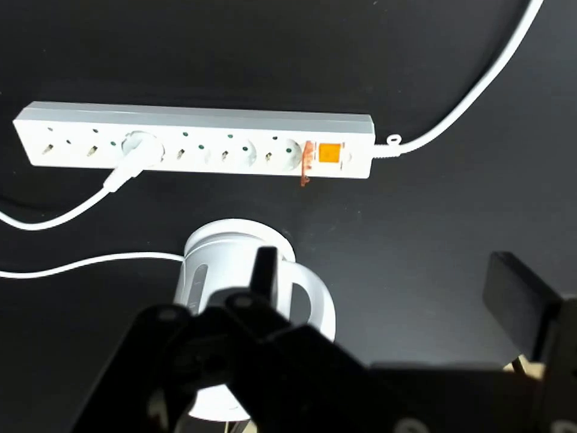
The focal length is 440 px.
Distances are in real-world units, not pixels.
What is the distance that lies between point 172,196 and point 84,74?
0.148 meters

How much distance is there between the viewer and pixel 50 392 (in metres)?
0.797

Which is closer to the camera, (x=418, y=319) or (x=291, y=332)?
(x=291, y=332)

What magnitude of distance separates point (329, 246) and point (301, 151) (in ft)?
0.509

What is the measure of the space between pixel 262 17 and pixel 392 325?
17.92 inches

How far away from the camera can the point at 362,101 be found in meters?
0.412

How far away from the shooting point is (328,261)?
0.552 m

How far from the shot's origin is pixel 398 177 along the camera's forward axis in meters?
0.467

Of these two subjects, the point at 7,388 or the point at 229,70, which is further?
the point at 7,388

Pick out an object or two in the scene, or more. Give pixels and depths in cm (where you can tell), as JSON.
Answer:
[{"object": "white plug", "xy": [130, 165], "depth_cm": 40.0}, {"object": "extension cable", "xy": [194, 141]}, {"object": "white cord", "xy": [478, 90]}, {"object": "orange switch", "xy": [329, 153], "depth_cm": 40.5}]

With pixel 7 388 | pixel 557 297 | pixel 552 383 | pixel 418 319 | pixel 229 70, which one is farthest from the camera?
pixel 7 388

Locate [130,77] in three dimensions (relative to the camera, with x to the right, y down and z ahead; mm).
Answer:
(-143, -126, 407)

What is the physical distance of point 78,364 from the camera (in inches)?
28.85

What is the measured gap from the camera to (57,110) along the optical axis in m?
0.415

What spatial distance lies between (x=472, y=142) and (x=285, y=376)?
15.95 inches

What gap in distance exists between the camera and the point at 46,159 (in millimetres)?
427

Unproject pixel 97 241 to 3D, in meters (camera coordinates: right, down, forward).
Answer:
(-0.232, 0.030, 0.543)

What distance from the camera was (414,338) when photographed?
655 millimetres
